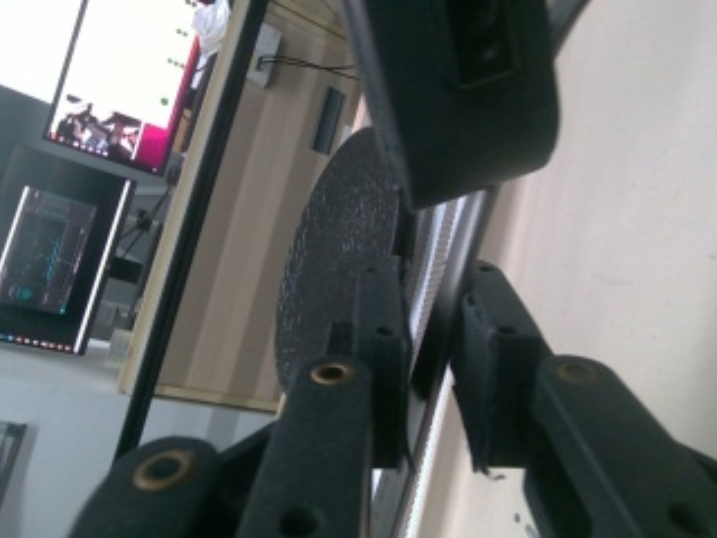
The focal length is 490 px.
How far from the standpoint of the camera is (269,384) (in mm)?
1463

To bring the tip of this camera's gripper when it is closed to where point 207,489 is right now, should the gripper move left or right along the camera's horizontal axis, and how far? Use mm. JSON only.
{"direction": "left", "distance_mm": 30}

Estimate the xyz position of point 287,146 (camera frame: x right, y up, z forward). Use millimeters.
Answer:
(-211, 369, 1475)

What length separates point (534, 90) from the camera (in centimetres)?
6.7

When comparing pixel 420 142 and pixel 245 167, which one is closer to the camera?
pixel 420 142

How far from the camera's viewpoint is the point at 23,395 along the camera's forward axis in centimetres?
118.1

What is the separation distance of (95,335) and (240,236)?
2.326ft

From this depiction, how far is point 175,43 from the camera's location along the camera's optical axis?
63.70 inches

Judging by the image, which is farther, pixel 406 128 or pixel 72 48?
pixel 72 48

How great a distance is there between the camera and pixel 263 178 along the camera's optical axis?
4.752 feet

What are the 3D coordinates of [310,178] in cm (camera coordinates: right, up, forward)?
(-14.8, 28.2, 151.5)

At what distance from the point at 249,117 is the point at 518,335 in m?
1.46

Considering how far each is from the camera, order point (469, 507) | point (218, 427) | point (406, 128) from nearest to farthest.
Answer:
point (406, 128) < point (469, 507) < point (218, 427)

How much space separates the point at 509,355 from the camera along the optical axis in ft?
0.24

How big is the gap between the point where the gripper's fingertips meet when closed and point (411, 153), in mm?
51

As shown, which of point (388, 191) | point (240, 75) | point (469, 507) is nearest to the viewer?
point (469, 507)

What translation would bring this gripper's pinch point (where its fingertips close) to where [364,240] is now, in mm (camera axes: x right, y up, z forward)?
(-9, 27, 234)

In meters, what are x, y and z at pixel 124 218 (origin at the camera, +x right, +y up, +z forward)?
(-0.787, 0.170, 1.660)

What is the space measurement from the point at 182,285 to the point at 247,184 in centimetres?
46.1

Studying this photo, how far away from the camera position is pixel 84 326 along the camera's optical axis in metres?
1.62

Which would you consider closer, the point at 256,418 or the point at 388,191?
the point at 388,191

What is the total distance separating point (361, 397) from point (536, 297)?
5.62 inches

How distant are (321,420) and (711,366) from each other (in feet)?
0.39

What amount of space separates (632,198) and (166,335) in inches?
40.83

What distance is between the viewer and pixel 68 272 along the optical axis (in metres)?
1.60

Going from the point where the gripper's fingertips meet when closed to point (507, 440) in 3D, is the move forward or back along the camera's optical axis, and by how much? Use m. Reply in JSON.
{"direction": "back", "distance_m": 0.038}

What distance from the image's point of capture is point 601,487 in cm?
4.9
